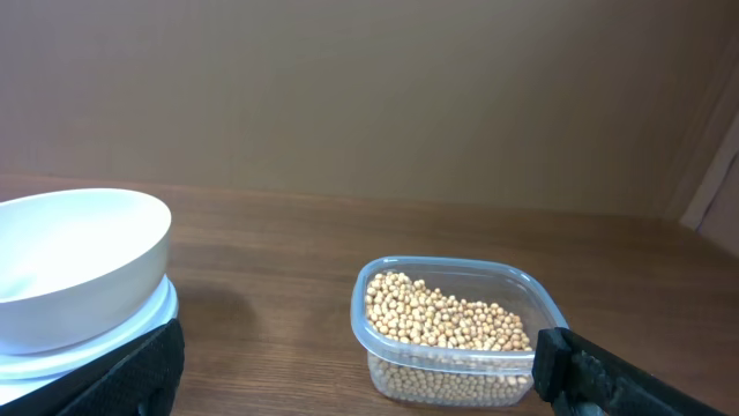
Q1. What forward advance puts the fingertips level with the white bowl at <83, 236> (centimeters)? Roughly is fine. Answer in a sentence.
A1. The axial distance from the jaws to the white bowl at <83, 236> is 24 centimeters.

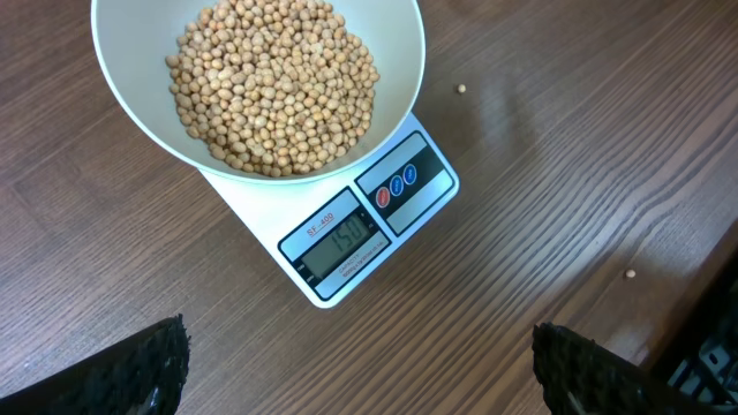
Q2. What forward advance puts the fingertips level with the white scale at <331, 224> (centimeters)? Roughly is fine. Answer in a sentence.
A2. The axial distance from the jaws to the white scale at <331, 224> is 17 centimeters.

